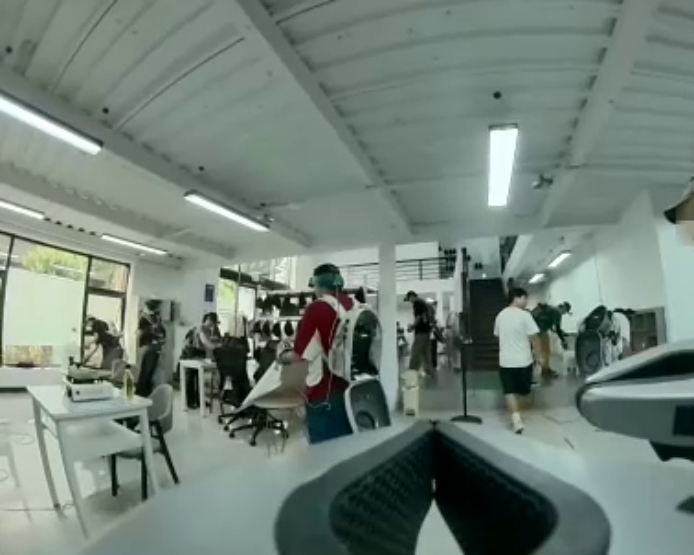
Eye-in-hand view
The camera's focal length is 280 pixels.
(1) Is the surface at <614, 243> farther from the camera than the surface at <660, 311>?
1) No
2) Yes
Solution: 2)
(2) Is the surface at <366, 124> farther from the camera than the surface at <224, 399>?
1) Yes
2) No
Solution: 2)
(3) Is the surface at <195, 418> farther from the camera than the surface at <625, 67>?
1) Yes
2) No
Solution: 1)
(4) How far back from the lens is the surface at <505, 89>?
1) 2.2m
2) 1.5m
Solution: 2)
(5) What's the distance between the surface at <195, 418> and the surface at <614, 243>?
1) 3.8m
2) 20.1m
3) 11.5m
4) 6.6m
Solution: 4)
